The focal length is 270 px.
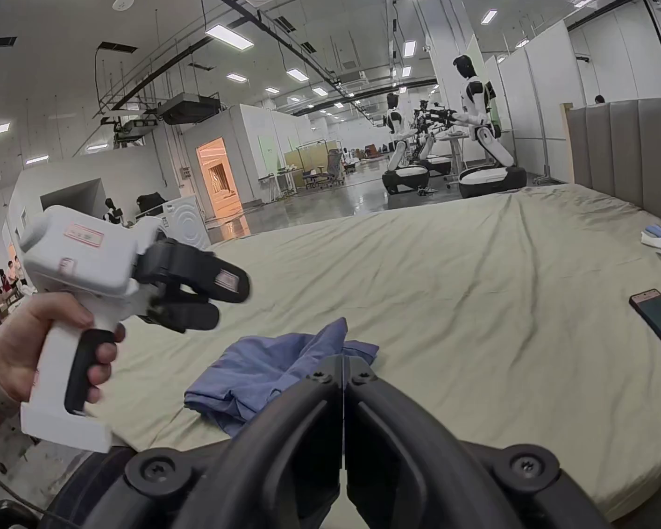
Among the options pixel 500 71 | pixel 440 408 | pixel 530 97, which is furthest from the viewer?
pixel 500 71

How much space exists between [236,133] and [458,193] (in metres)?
6.39

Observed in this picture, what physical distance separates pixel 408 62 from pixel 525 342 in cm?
890.1

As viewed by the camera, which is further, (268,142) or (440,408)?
(268,142)

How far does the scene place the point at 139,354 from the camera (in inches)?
19.46

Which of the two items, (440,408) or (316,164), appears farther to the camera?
(316,164)

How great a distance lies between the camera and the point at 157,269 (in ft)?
0.63

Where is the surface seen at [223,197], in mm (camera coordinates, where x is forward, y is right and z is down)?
(7792, -3408, -2075)

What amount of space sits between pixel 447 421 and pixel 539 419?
101 mm

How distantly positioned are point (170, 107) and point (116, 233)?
7.49 meters

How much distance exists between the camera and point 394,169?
12.930ft

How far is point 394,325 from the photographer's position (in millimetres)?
416

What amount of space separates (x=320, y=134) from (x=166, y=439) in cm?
821.7

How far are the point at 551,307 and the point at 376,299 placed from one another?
0.32 meters

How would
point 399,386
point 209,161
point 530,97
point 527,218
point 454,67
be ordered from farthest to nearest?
point 209,161, point 454,67, point 530,97, point 527,218, point 399,386

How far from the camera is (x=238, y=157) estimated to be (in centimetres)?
713.0

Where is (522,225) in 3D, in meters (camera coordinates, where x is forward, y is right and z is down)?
(0.626, 0.549, -0.106)

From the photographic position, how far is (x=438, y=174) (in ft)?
15.23

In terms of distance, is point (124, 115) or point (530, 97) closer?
point (530, 97)

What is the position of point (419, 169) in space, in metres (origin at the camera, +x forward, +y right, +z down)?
(3.764, 1.364, -1.446)

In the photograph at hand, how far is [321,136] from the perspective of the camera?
7.38 meters

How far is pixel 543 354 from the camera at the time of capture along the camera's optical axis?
0.25m

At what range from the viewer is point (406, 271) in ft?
1.90
